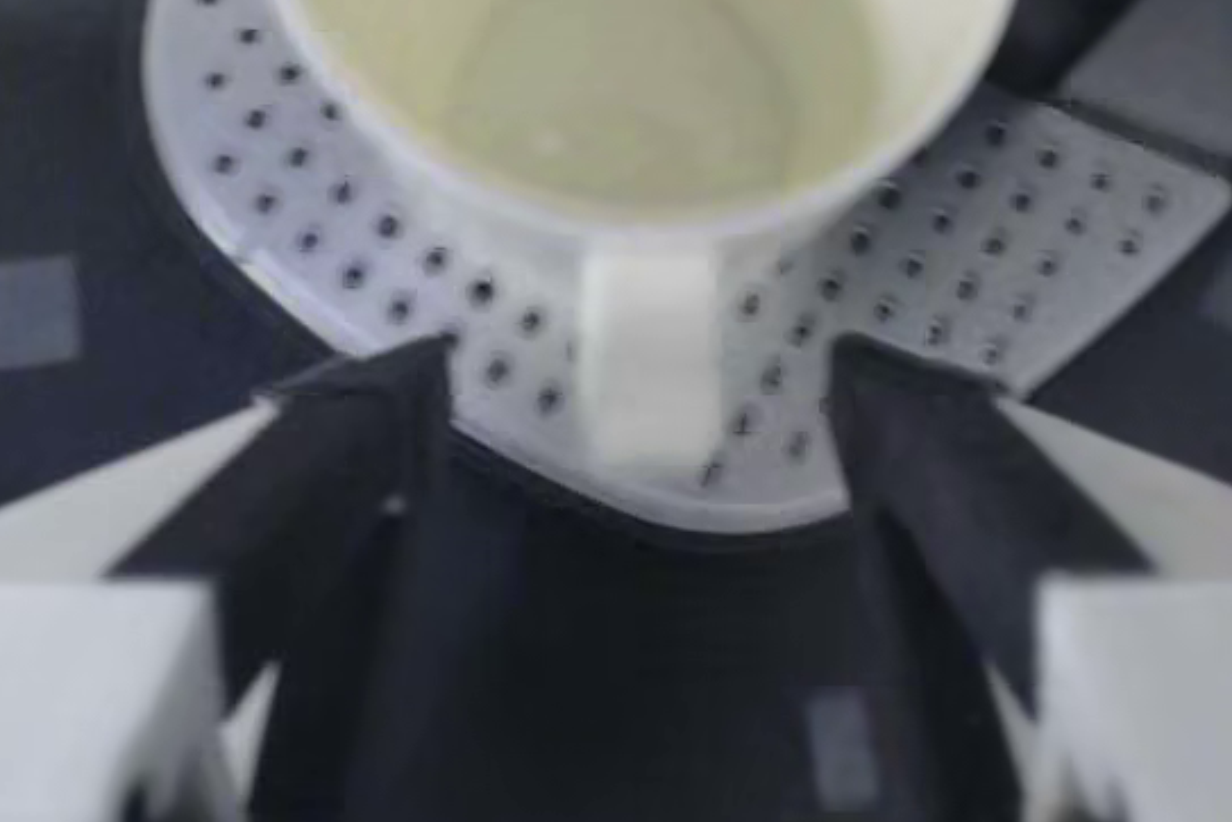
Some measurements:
What's the distance to the cup near [638, 46] from the camera position in mm? Format: JSON
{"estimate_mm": 215}
In this picture, how far from the camera is the handle near [647, 375] in mm? Format: JSON
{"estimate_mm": 149}
Width across the handle near [647, 375], please. (in mm) Format: JSON
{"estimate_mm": 14}
